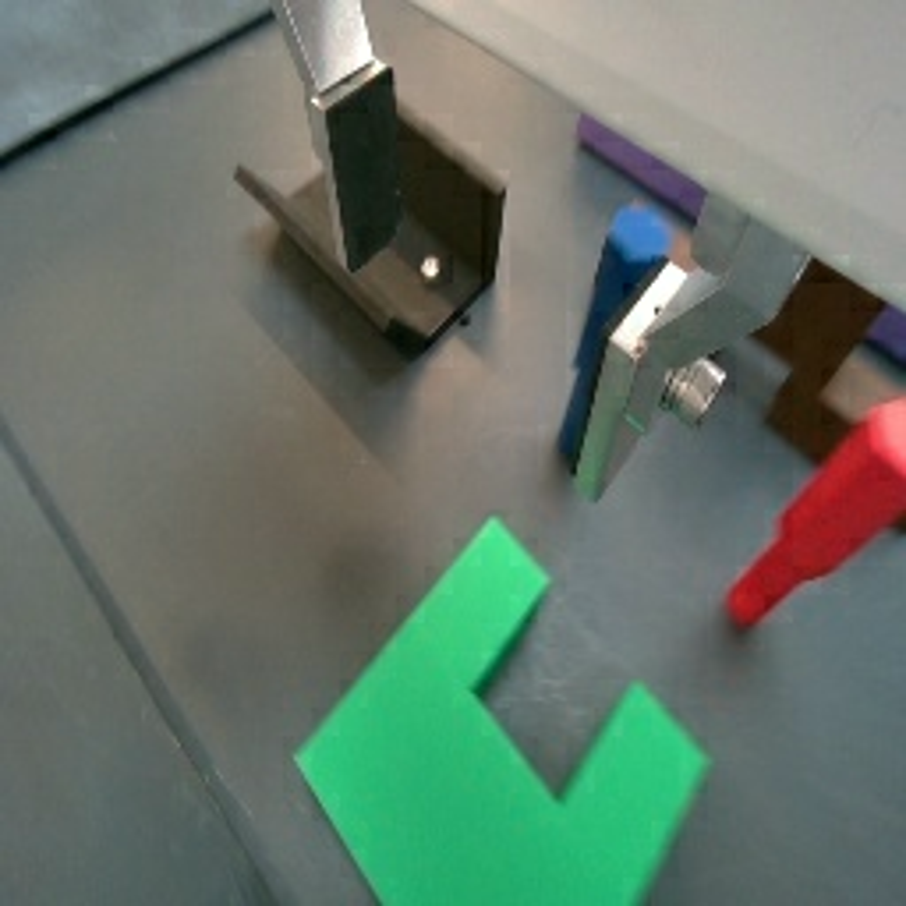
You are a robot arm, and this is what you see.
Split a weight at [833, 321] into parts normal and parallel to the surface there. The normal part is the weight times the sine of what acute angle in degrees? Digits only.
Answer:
1
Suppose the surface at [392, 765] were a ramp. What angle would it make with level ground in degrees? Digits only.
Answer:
1
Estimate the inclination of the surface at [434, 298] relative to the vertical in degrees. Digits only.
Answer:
88
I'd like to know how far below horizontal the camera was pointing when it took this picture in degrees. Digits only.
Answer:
57
